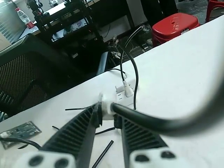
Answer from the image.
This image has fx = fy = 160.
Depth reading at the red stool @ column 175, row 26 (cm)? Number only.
97.4
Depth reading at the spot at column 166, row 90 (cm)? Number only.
32.9
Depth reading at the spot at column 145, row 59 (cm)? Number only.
43.0
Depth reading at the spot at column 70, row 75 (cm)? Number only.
53.4
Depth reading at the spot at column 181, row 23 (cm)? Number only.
96.6
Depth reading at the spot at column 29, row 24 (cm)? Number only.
130.3
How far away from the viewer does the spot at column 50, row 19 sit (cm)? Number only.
92.4
